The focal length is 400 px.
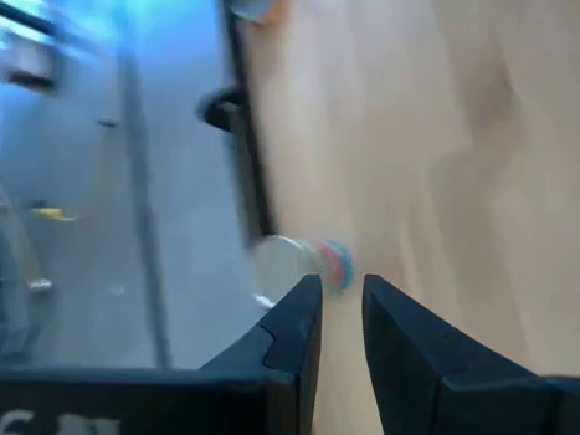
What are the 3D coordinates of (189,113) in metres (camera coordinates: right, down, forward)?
(-0.452, -0.467, 1.829)

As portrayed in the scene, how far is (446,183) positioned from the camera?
0.398m

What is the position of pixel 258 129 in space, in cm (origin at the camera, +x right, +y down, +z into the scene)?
(-4.1, -11.6, 53.6)

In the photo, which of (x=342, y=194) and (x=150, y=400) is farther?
(x=342, y=194)

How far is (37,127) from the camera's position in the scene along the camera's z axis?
2.591 m

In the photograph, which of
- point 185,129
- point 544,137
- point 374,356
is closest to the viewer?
point 374,356

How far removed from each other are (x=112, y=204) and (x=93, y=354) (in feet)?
2.578

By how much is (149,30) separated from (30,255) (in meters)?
1.549

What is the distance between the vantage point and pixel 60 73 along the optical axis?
2.497m

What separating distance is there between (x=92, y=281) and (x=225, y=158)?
107.3 cm

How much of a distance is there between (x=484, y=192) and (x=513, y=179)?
2.7 cm

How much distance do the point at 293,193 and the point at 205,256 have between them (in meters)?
1.272

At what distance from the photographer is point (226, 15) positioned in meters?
0.564

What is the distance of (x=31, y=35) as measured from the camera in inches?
100.29

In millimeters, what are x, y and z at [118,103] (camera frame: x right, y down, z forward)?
(-901, -598, 2144)

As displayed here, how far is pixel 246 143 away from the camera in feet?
1.738

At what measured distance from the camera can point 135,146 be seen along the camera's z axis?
2.032 meters

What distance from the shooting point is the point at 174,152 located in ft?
6.128

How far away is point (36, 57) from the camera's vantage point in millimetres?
2546

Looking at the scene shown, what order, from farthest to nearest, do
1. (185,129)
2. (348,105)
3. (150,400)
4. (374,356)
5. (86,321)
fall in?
1. (86,321)
2. (185,129)
3. (348,105)
4. (374,356)
5. (150,400)

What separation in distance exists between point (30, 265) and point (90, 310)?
67.4cm

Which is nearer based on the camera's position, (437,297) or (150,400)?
(150,400)
